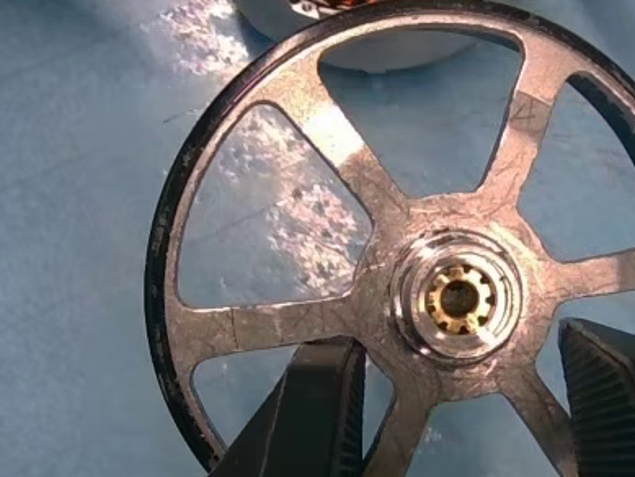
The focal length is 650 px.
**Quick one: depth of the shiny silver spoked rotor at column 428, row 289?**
~93 millimetres.

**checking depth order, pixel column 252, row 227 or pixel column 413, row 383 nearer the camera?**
Pixel column 413, row 383.

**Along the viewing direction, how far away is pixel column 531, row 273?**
~93 millimetres.

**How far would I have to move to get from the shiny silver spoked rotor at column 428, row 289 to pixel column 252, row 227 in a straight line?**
~108 millimetres.

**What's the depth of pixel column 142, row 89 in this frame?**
~207 millimetres.

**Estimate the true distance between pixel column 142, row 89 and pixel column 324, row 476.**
~168 millimetres.

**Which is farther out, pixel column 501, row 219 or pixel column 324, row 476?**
Pixel column 501, row 219.

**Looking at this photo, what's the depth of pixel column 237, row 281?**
~190 millimetres.

